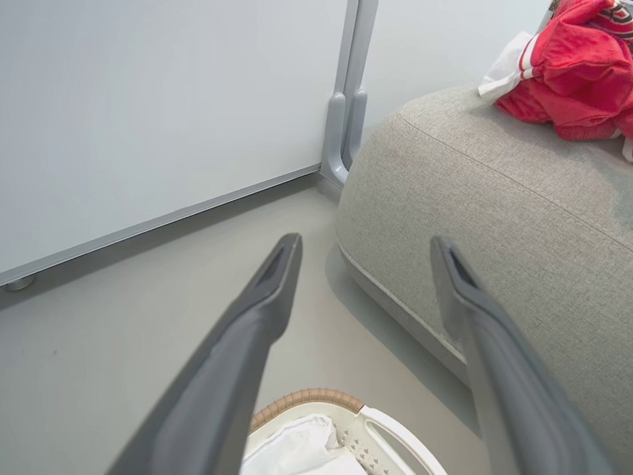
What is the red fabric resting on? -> The red fabric is resting on top of the grey upholstered furniture.
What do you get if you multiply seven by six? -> Seven multiplied by six is forty-two.
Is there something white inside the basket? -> Yes, there is white material inside the basket.
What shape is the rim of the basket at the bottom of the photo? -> Rounded and curved
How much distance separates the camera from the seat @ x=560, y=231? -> 26.5 centimeters
